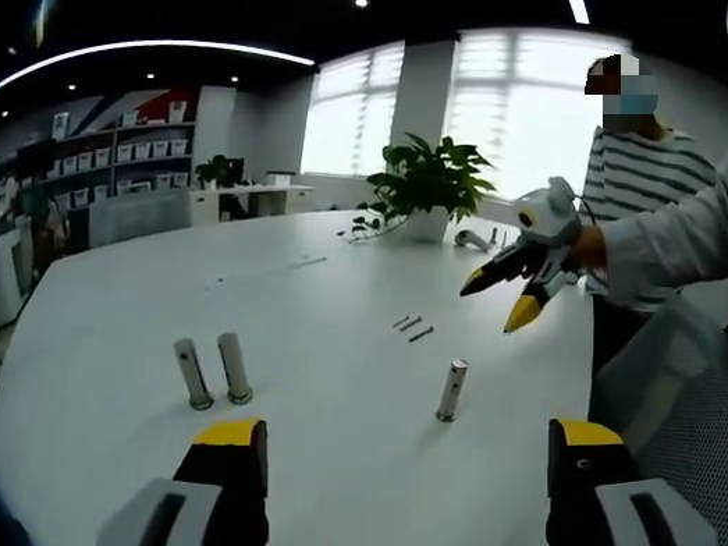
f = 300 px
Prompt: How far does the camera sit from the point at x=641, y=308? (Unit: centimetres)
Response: Roughly 49 centimetres.

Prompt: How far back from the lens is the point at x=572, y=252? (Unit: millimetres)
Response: That's 303 millimetres.

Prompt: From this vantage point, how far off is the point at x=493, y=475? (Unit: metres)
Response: About 0.17 metres.

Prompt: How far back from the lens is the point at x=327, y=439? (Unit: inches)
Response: Approximately 8 inches.

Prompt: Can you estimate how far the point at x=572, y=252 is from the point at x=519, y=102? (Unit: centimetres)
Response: Roughly 255 centimetres.

